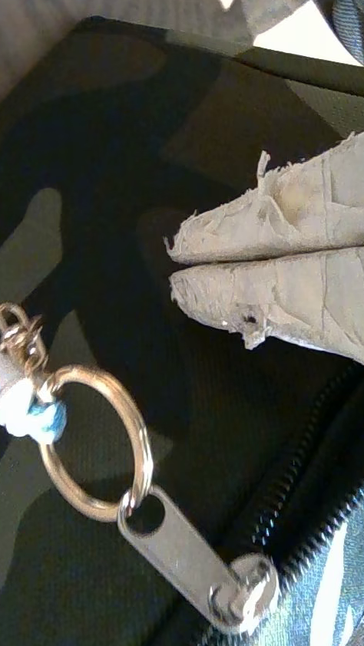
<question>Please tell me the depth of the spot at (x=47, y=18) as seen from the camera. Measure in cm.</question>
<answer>18.3cm.</answer>
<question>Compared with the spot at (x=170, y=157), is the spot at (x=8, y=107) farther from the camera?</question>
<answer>Yes.</answer>
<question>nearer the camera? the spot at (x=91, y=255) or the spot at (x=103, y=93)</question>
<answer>The spot at (x=91, y=255).</answer>
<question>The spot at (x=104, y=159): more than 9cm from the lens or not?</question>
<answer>Yes.</answer>
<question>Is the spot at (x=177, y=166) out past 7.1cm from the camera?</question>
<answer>Yes.</answer>
